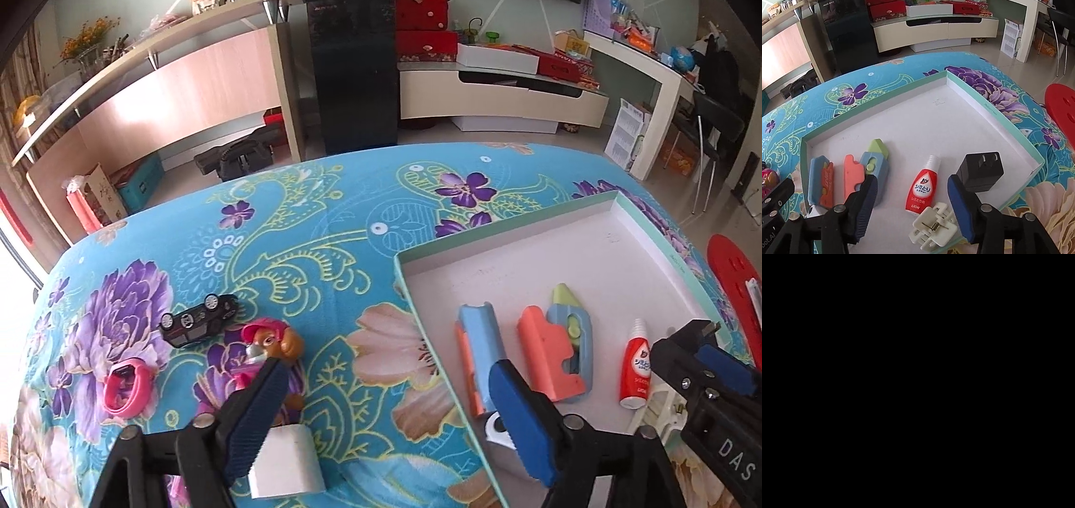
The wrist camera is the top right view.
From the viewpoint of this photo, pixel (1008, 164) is 7.4 inches away.
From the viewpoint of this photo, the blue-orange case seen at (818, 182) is 6.1 inches away.
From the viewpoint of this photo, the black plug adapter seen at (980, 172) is 5.4 inches away.
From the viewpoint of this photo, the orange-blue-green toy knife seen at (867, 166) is 7.3 inches away.
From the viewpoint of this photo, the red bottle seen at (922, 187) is 6.4 inches away.
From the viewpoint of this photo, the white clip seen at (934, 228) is 4.5 inches away.
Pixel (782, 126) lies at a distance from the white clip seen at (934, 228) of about 14.7 inches.
